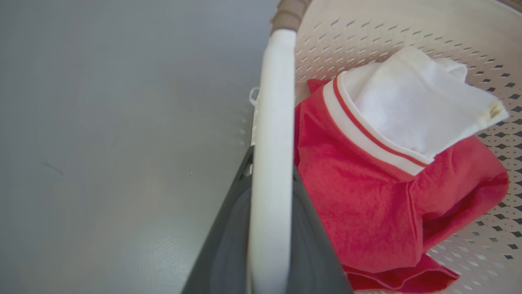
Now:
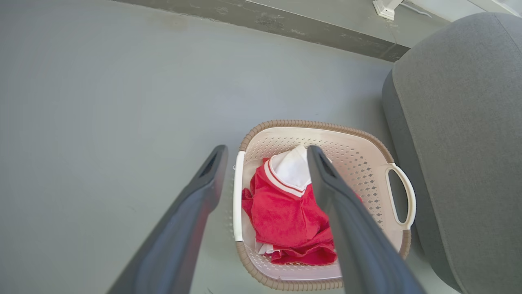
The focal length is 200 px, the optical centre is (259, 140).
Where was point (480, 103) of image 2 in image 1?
out of view
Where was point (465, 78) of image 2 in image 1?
out of view
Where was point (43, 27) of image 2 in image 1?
out of view
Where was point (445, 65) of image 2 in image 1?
out of view
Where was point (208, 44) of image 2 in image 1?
out of view
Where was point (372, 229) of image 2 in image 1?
on the gripper
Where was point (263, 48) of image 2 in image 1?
out of view
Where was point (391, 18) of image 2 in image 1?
out of view
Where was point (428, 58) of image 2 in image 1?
out of view
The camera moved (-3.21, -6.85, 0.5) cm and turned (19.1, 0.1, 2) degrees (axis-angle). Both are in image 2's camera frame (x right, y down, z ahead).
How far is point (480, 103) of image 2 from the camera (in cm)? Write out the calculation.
Same point in image 1: out of view, so can't triangulate
Estimated depth: about 32.2 cm
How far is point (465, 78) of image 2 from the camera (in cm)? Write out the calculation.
Same point in image 1: out of view, so can't triangulate
Estimated depth: about 34.3 cm
